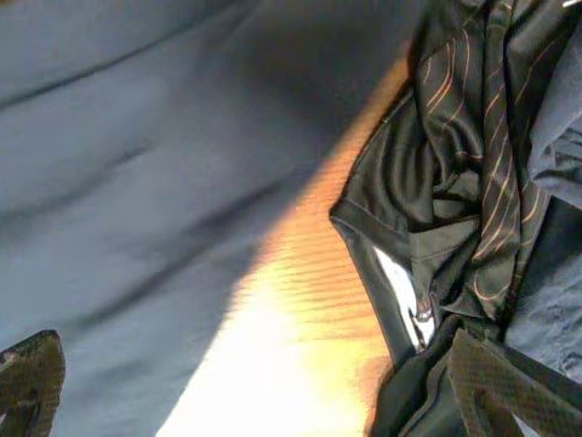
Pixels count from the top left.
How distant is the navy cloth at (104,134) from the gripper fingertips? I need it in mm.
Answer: From the end effector fingertips to the navy cloth at (104,134) it is 213 mm.
